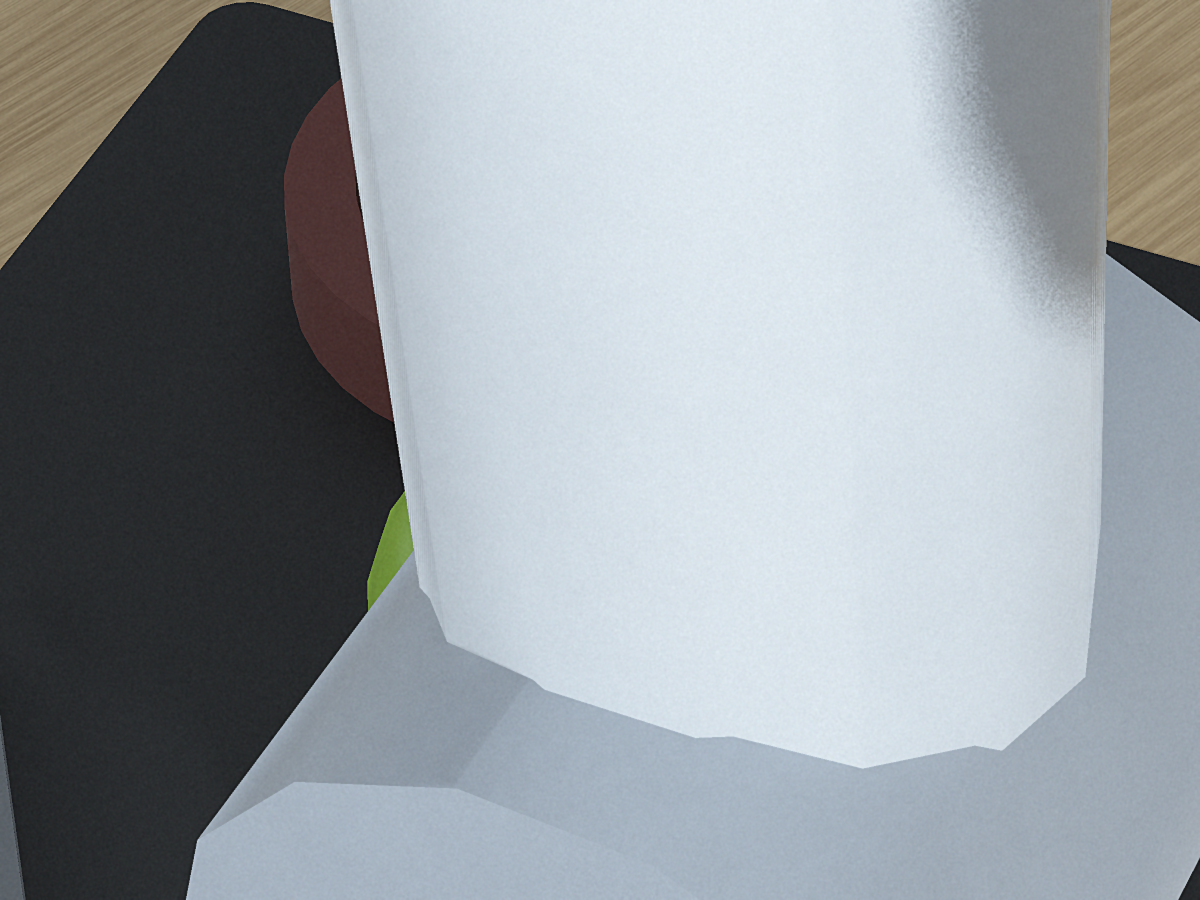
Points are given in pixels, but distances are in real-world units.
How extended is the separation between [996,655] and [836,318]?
2.41 inches

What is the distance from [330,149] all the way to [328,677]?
291mm

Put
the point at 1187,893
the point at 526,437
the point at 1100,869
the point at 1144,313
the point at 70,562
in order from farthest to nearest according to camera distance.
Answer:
the point at 70,562 → the point at 1187,893 → the point at 1144,313 → the point at 1100,869 → the point at 526,437

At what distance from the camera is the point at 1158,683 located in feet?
1.516

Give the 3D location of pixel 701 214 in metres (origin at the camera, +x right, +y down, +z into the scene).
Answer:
(0.010, -0.023, 0.373)

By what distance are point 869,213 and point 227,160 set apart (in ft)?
1.363

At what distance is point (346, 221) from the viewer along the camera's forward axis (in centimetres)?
72.9

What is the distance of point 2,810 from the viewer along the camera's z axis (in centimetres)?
64.3

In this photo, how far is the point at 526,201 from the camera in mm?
379

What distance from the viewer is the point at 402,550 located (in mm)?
629

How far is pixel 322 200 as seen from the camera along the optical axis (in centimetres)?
73.3

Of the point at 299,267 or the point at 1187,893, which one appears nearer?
the point at 1187,893

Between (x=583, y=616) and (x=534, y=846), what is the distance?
0.026m

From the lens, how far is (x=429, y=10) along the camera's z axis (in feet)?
1.214

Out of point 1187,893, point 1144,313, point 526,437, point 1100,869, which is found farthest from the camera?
point 1187,893

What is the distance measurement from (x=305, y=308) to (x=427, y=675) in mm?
300

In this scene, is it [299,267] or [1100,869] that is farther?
[299,267]

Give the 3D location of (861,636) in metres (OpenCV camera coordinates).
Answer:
(0.028, 0.020, 0.415)

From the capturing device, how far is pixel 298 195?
0.734 metres

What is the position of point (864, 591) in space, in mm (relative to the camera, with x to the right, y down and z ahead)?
(28, 15, 411)

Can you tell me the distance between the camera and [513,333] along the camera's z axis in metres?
0.393

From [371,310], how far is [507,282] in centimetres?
32.5
